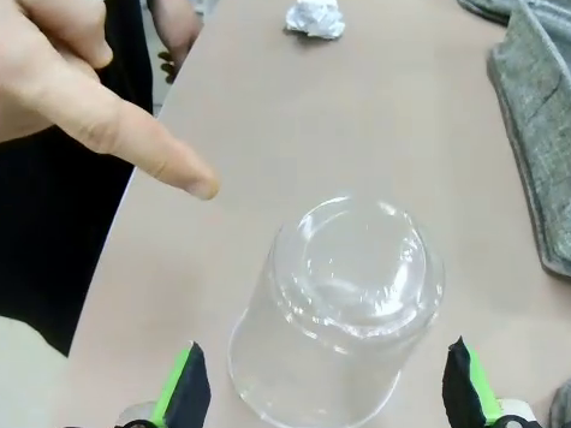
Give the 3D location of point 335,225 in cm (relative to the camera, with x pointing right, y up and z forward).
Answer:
(1.6, -0.4, 14.0)

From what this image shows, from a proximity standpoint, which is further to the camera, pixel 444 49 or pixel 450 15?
pixel 450 15

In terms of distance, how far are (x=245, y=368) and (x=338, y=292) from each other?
10.9 centimetres

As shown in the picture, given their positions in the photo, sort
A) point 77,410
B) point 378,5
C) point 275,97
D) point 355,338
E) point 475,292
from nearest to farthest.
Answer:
point 355,338 < point 77,410 < point 475,292 < point 275,97 < point 378,5

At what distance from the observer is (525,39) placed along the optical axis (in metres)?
0.323

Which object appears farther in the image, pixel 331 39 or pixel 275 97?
pixel 331 39

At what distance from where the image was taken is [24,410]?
878mm

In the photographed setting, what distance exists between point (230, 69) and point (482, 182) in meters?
0.220

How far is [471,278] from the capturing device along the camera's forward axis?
0.843 feet

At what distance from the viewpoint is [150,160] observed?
0.476 ft

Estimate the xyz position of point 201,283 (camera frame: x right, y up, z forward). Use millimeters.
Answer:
(-47, -38, 241)

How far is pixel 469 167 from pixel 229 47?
0.227 m

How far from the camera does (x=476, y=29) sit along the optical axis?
1.448ft

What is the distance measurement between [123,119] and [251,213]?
0.142 meters

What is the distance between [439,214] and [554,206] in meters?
0.084

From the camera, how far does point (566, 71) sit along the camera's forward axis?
262mm

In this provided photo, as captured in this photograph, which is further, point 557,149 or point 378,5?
point 378,5

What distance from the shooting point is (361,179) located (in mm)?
293

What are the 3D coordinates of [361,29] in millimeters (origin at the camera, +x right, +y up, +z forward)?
(74, 184, 405)

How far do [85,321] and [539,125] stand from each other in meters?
0.339

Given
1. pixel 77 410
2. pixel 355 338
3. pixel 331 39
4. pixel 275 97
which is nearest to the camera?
pixel 355 338

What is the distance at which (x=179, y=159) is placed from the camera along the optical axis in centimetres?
15.0

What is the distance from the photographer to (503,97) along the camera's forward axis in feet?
1.170
